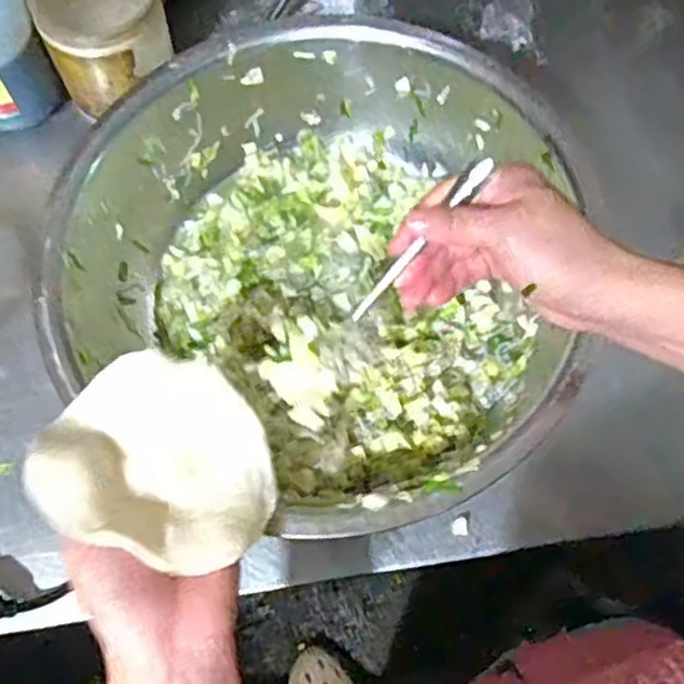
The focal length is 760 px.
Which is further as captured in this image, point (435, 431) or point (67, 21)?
point (67, 21)

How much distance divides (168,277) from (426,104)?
0.250 meters

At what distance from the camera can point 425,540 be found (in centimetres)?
58.3

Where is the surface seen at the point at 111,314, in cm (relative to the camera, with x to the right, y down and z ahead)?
(-17.3, -2.1, 57.2)

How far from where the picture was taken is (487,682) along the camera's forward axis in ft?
1.473

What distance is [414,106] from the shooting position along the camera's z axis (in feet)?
2.008

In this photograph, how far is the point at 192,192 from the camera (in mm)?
634

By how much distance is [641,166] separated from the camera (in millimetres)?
689

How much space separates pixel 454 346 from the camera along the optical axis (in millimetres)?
584

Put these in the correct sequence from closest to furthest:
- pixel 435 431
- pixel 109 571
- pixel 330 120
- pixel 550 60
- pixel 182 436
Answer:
pixel 109 571 < pixel 182 436 < pixel 435 431 < pixel 330 120 < pixel 550 60

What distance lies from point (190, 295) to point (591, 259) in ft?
1.138

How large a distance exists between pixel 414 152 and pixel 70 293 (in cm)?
30.3

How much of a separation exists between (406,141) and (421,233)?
269 mm

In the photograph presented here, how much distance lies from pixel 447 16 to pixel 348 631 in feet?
3.363

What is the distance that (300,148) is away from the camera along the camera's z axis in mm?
649

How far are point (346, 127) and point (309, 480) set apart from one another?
1.015 ft

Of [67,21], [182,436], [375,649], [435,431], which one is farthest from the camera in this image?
[375,649]

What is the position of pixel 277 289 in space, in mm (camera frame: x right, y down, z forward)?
(-52, -42, 614)

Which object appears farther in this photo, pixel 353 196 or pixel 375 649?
pixel 375 649

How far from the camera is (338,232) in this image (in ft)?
2.055

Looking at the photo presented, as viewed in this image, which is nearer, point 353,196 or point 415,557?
point 415,557

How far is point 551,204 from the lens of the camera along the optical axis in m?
0.370

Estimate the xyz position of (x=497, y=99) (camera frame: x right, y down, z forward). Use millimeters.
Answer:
(115, -179, 556)
